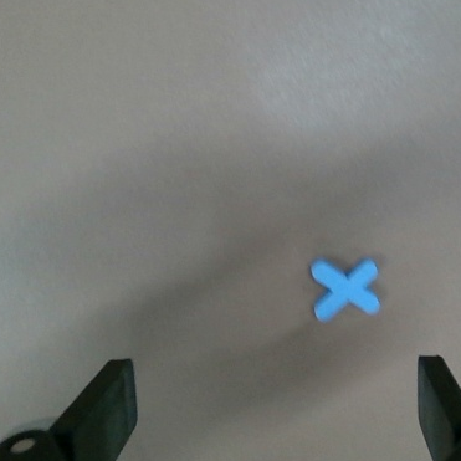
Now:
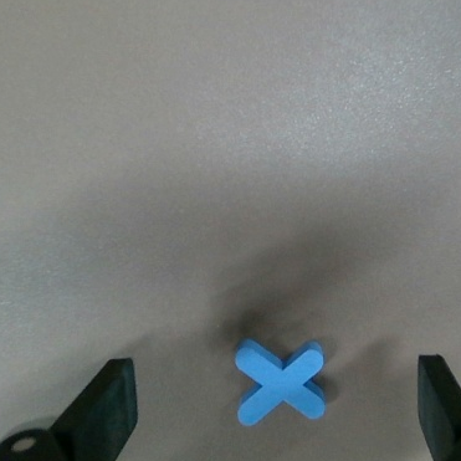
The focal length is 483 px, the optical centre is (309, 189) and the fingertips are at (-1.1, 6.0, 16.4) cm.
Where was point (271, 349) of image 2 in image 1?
[337, 264]
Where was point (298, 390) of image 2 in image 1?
[359, 293]
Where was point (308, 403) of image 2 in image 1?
[367, 302]
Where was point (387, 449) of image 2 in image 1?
[425, 334]
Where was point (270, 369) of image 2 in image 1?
[337, 277]
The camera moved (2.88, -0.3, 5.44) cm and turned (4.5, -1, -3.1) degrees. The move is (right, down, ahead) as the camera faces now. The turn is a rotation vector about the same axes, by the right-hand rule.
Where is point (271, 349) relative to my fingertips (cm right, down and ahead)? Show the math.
Match in image 1: (337, 264)
Lens distortion: small
Without the rotation = (337, 264) rotated by (-4.5, 1, 3.1) degrees = (341, 305)
Parallax in x = 341 - 271 = 70 px
Pixels from centre = 341 - 309 = 32 px
Depth = (focal length × move right - pixels from centre × move ahead) / parallax = (483 × 2.88 - 32 × 5.44) / 70 = (1391.04 - 174.08) / 70 = 1216.96 / 70 = 17.4 cm
Right of the camera = (x - centre x) × depth / focal length = (271 - 309) × 17.4 / 483 = -1.4 cm
Down from the camera = (y - centre y) × depth / focal length = (349 - 189) × 17.4 / 483 = 5.8 cm
Offset = (right, down, depth) - fingertips = (-1.4, 5.8, 17.4) - (-1.1, 6.0, 16.4) = (-0.3, -0.2, 1.0) cm
If I closed now, would that point be between the fingertips? maybe
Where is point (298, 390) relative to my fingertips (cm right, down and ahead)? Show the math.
Match in image 1: (359, 293)
Lens distortion: small
Without the rotation = (359, 293) rotated by (-4.5, 1, 3.1) degrees = (362, 337)
Parallax in x = 362 - 298 = 64 px
Pixels from centre = 362 - 309 = 53 px
Depth = (focal length × move right - pixels from centre × move ahead) / parallax = (483 × 2.88 - 53 × 5.44) / 64 = (1391.04 - 288.32) / 64 = 1102.72 / 64 = 17.2 cm
Right of the camera = (x - centre x) × depth / focal length = (298 - 309) × 17.2 / 483 = -0.4 cm
Down from the camera = (y - centre y) × depth / focal length = (390 - 189) × 17.2 / 483 = 7.2 cm
Offset = (right, down, depth) - fingertips = (-0.4, 7.2, 17.2) - (-1.1, 6.0, 16.4) = (0.7, 1.2, 0.8) cm
If I closed now, would that point be between the fingertips? maybe
